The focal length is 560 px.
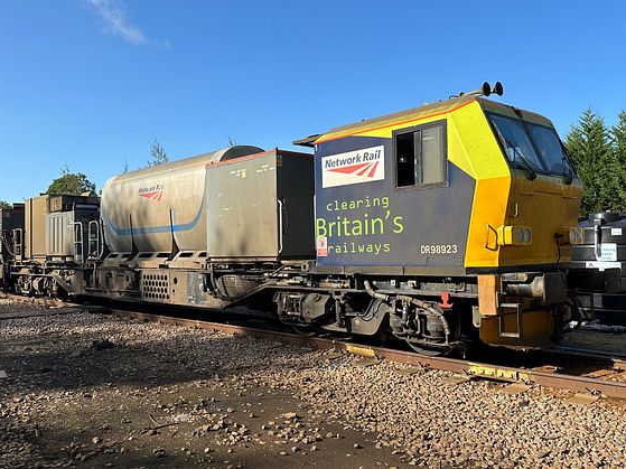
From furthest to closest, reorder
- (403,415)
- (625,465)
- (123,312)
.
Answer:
1. (123,312)
2. (403,415)
3. (625,465)

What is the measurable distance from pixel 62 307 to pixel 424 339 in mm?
11344

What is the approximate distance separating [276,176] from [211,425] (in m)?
4.98

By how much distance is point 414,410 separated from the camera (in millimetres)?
5751

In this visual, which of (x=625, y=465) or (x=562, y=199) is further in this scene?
(x=562, y=199)

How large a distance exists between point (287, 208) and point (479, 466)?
228 inches

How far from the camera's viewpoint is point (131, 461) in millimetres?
4370

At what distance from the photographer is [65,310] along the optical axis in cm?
1439

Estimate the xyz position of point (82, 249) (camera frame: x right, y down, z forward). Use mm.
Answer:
(-6330, 399, 15214)

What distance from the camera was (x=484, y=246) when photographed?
6.77 metres

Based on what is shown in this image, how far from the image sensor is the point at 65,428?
17.0 feet

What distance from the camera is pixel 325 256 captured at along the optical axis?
8666 millimetres

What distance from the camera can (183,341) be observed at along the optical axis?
9.78 meters

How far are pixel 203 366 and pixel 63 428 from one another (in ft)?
9.17

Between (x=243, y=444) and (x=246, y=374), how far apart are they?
2646 millimetres

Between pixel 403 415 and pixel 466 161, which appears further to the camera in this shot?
pixel 466 161

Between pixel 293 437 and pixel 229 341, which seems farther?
pixel 229 341

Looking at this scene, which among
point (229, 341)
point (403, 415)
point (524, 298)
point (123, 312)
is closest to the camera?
point (403, 415)

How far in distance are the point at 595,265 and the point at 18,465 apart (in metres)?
10.9

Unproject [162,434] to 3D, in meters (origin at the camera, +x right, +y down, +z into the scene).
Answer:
(-1.34, 1.79, 4.99)

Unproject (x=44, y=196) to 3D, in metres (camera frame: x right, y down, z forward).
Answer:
(-8.57, -1.22, 17.63)

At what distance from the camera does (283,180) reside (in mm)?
9417

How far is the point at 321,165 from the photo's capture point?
28.4 feet
